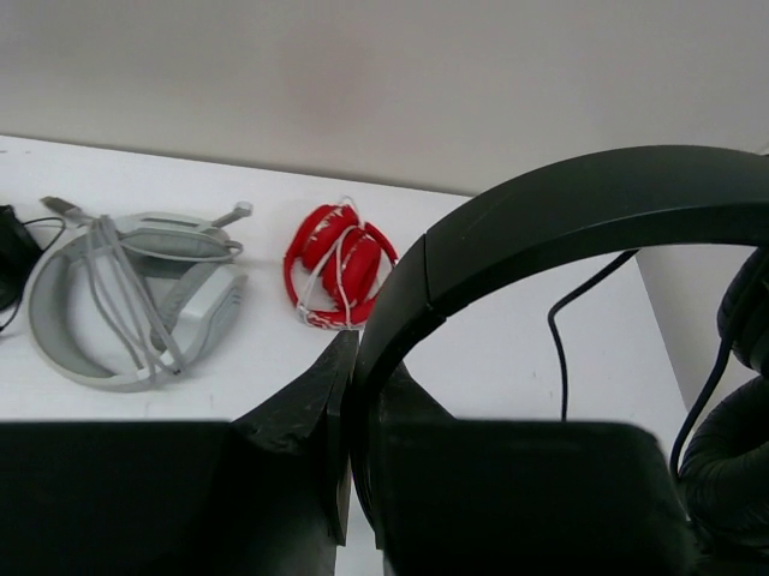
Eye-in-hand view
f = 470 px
Exceeds 20 cm in width: the headphones at column 338, row 246? Return JSON. Answer: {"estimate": false}
Given the headphones at column 338, row 246 and the earcup at column 725, row 471, return the one farther from the camera. Return JSON. Answer: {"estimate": "headphones"}
